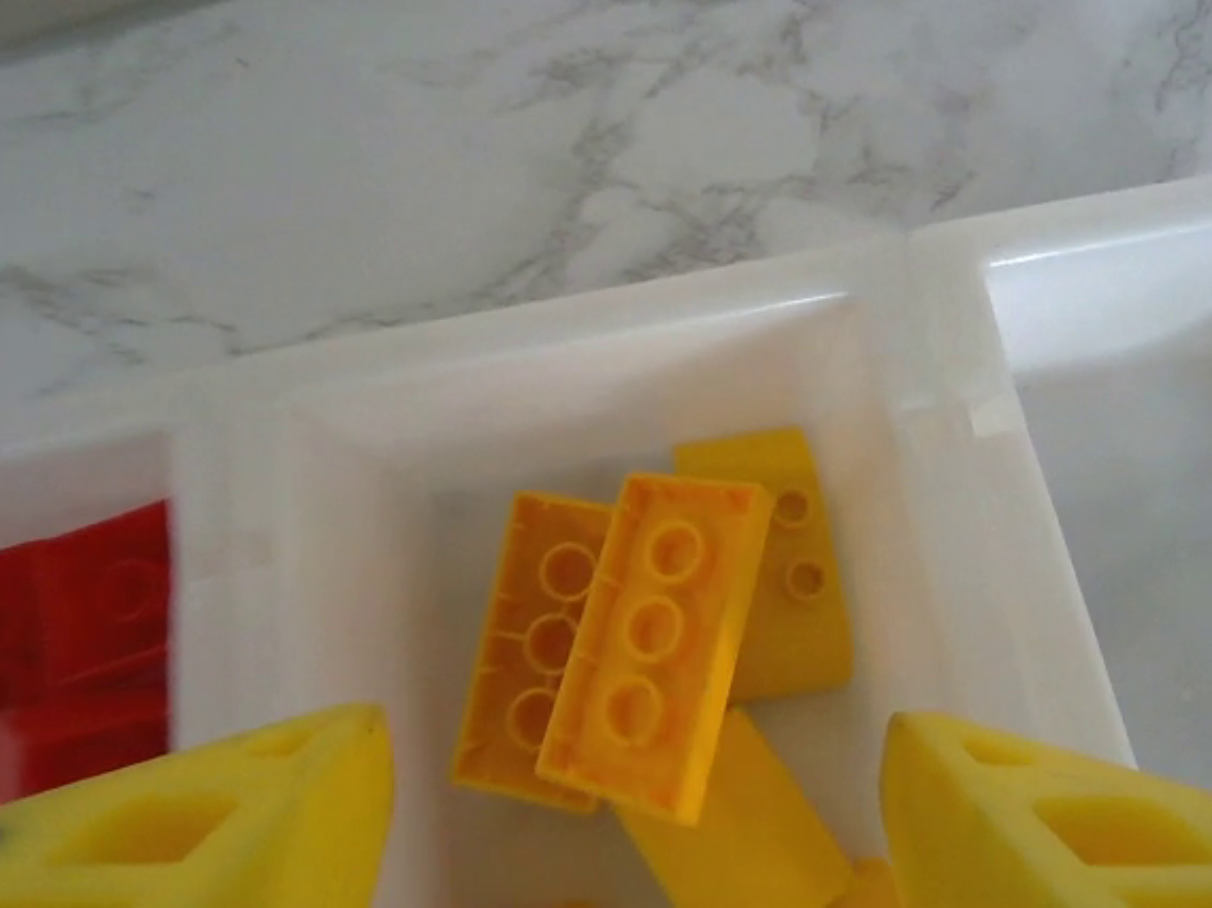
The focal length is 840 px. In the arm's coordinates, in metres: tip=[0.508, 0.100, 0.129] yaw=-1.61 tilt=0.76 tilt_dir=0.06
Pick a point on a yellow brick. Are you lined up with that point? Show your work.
Yellow brick: pixel (757, 868)
Spot straight below the gripper: (671, 736)
Offset right in the image: about 0.016 m
Offset up in the image: about -0.024 m
Image right, in the arm's axes = (cos(yaw), sin(yaw)) = (cos(-1.61), sin(-1.61)) = (-0.039, -0.999)
Image up, in the arm's axes = (-sin(yaw), cos(yaw)) = (0.999, -0.039)
Move = offset right * image right + offset up * image up = 0.016 * (-0.039, -0.999) + (-0.024) * (0.999, -0.039) = (-0.025, -0.015) m
New position = tip + move = (0.508, 0.100) + (-0.025, -0.015) = (0.483, 0.085) m
Distance to move = sqrt((-0.025)^2 + (-0.015)^2) = 0.029 m
Lined up (within 0.02 m)? 0.029 >= 0.02, so no
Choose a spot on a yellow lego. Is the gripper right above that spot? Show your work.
Yellow lego: pixel (640, 708)
Spot straight below the gripper: (671, 736)
Offset right in the image: about -0.006 m
Offset up in the image: about 0.005 m
Image right, in the arm's axes = (cos(yaw), sin(yaw)) = (cos(-1.61), sin(-1.61)) = (-0.039, -0.999)
Image up, in the arm's axes = (-sin(yaw), cos(yaw)) = (0.999, -0.039)
Move = offset right * image right + offset up * image up = -0.006 * (-0.039, -0.999) + 0.005 * (0.999, -0.039) = (0.005, 0.006) m
New position = tip + move = (0.508, 0.100) + (0.005, 0.006) = (0.513, 0.106) m
Distance to move = sqrt(0.005^2 + 0.006^2) = 0.008 m
Lined up (within 0.02 m)? 0.008 < 0.02, so yes
